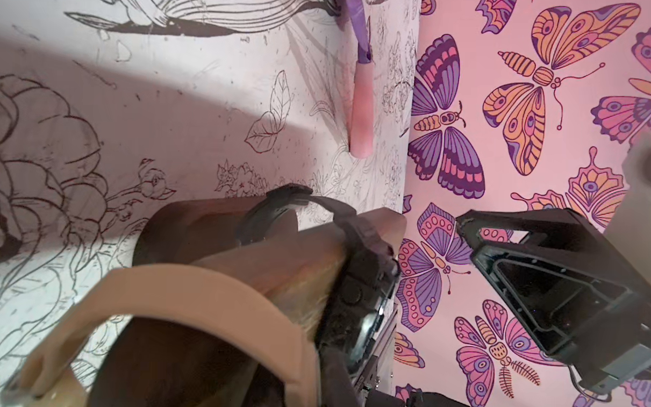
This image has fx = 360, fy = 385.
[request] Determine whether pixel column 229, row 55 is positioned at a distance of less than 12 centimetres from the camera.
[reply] No
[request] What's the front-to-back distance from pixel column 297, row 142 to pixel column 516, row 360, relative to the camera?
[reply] About 48.5 centimetres further away.
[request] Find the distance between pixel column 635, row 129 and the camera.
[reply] I'd estimate 66.6 centimetres.
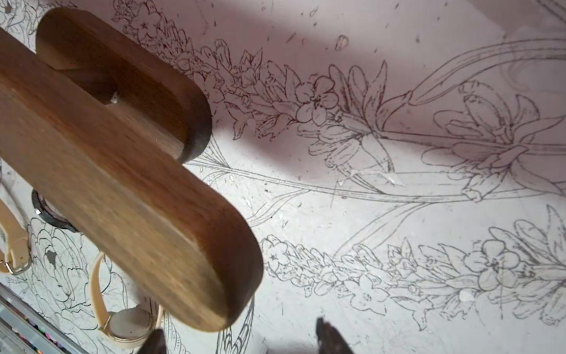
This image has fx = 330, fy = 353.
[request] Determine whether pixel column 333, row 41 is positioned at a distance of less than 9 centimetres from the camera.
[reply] No
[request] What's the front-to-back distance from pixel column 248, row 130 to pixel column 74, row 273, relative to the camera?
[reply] About 8.8 centimetres further away.
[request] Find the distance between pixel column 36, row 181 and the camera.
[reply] I'd estimate 11.4 centimetres.
